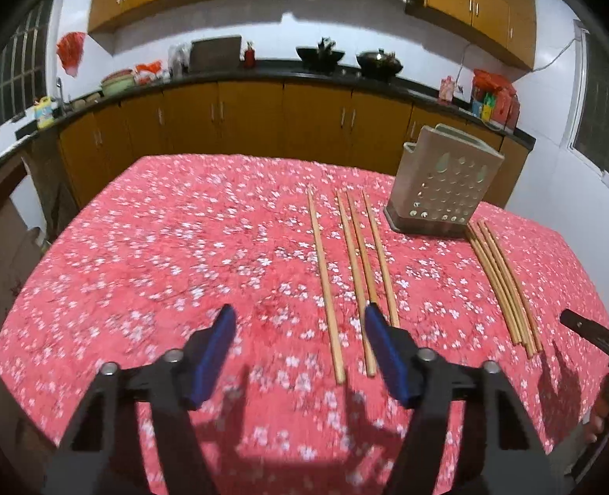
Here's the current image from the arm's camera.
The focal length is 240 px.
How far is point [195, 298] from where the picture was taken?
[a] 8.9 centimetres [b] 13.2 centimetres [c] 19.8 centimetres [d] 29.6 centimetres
[c] 19.8 centimetres
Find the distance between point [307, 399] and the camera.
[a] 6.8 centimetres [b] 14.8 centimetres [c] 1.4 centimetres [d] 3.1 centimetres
[b] 14.8 centimetres
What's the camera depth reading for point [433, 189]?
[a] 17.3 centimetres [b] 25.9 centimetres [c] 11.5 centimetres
[b] 25.9 centimetres
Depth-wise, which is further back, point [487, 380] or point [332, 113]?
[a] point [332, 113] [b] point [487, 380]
[a] point [332, 113]
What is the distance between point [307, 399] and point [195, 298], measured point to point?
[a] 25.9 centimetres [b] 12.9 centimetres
[b] 12.9 centimetres
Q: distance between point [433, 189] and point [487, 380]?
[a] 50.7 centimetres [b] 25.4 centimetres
[b] 25.4 centimetres
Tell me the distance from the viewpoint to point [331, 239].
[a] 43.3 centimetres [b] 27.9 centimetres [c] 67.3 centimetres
[b] 27.9 centimetres
